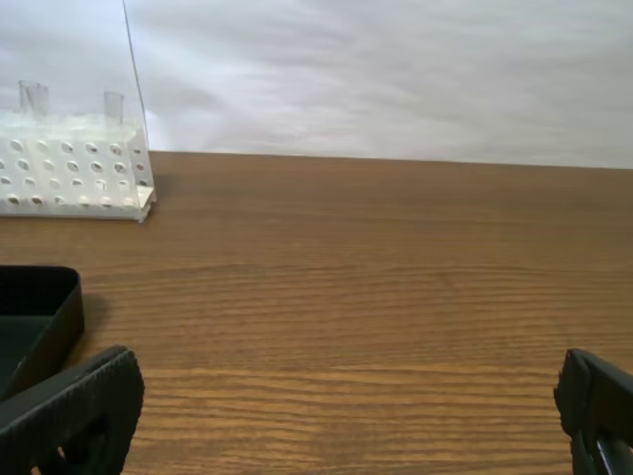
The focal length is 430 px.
### By how much should the gripper move forward to bring its tips level with the tray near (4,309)? Measure in inches.
5.9 in

### Tell me whether the white perforated plastic rack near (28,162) is left or right of the end effector.
left

### The tray is to the right of the end effector, true? (yes/no)
no

### Along the approach direction, how far must the gripper still advance to reach the white perforated plastic rack? Measure in inches.
11.5 in

